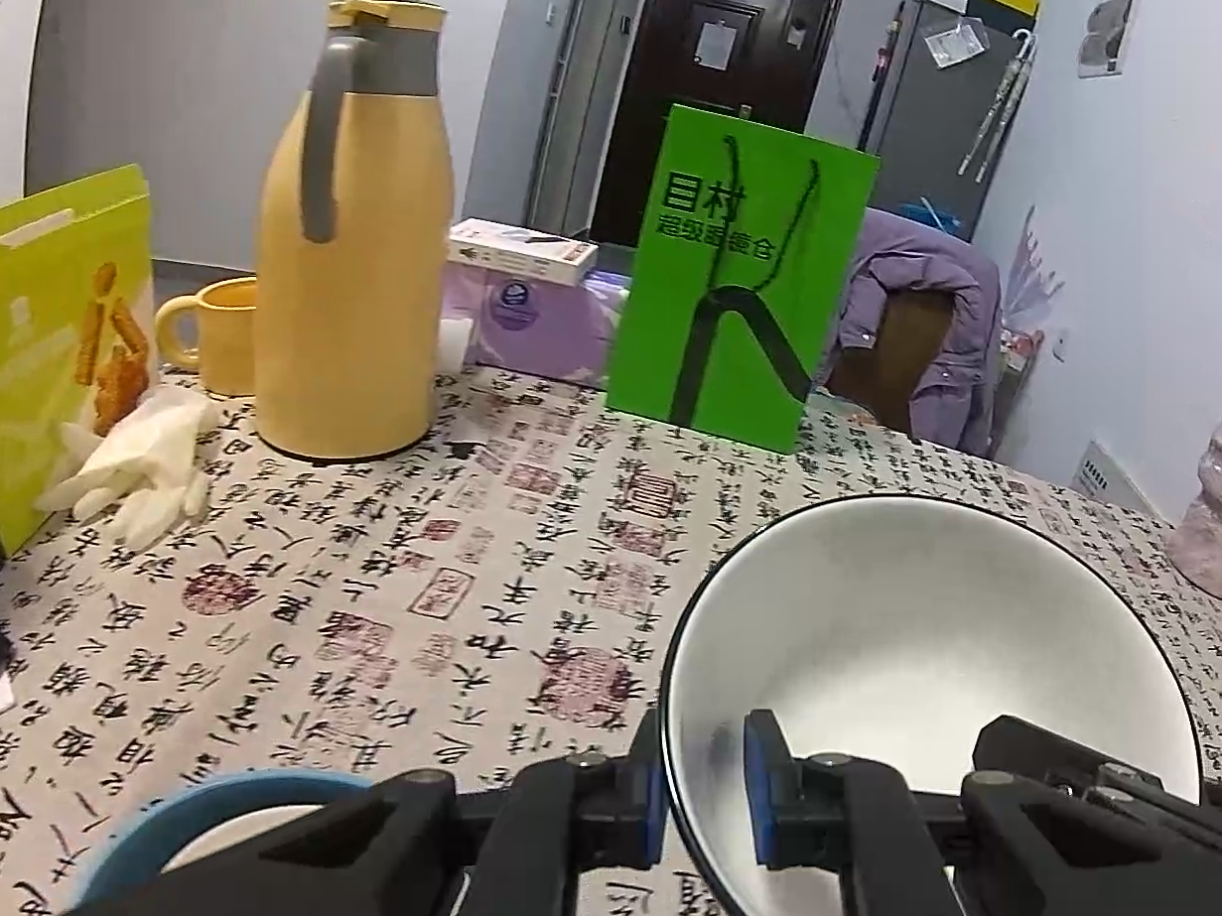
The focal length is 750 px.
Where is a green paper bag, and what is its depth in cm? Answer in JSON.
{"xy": [738, 281], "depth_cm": 60.0}
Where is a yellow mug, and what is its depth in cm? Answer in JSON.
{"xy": [216, 330], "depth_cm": 49.5}
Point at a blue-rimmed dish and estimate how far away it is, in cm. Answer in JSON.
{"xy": [221, 802], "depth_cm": 18.6}
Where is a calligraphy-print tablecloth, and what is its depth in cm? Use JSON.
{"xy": [370, 618], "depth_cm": 37.0}
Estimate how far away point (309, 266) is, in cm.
40.1
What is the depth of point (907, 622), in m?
0.18
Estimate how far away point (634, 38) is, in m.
4.04
